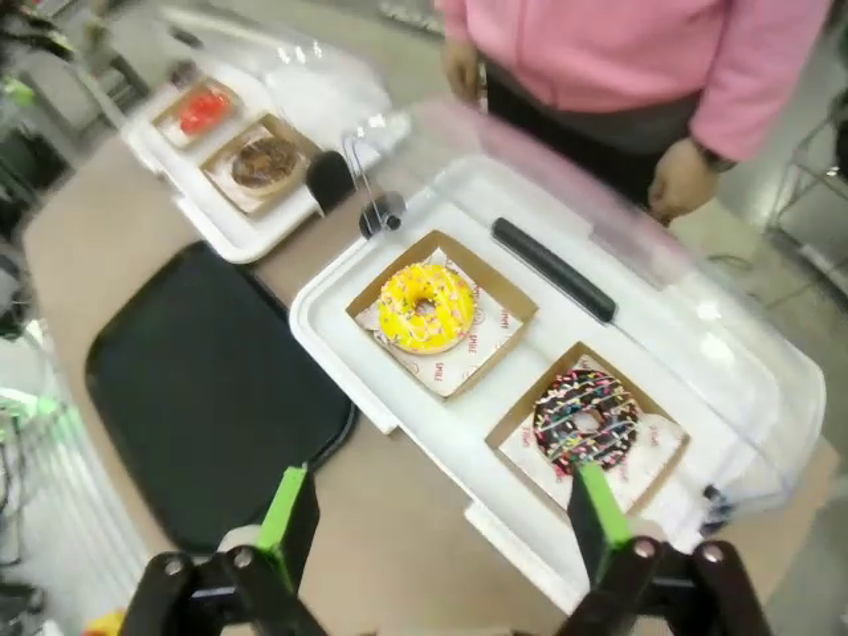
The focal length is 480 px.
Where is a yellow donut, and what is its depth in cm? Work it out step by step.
Position in the image: (425, 304)
Endpoints: (379, 308), (473, 308)
Size in the image = 473 - 379 = 94 px
Physical size ~ 9.0 cm
Distance = focal length * physical size / size in the image = 480 * 9.0 / 94 = 46.0 cm
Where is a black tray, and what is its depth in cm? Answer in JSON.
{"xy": [210, 398], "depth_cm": 48.6}
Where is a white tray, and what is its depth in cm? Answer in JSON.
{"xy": [322, 106], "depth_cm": 41.5}
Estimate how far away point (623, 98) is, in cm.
48.3
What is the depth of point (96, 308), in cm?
56.3
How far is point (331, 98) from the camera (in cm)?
41.5
